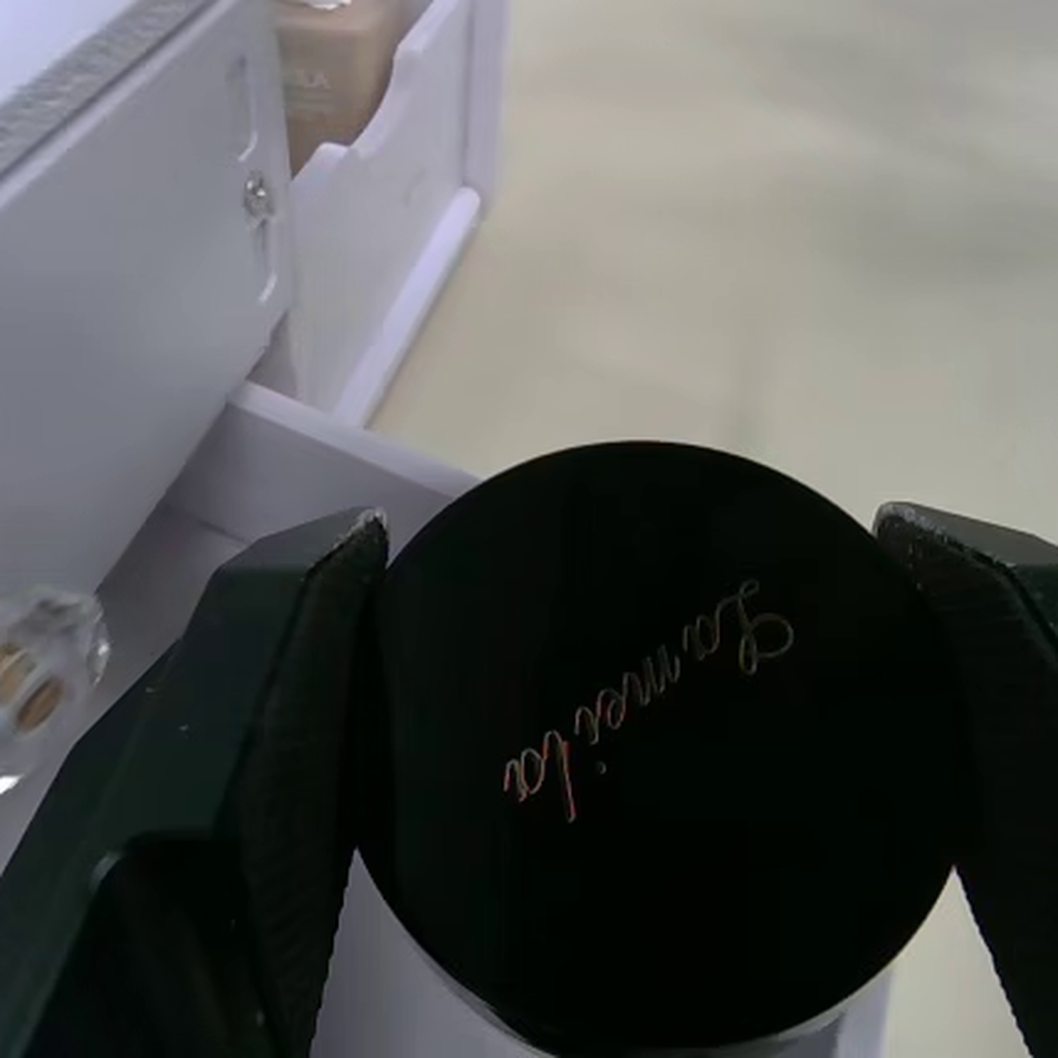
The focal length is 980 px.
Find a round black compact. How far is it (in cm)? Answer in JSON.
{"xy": [658, 809], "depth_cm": 7.5}
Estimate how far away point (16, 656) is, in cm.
8.9
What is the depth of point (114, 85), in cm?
9.6
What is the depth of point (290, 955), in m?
0.07
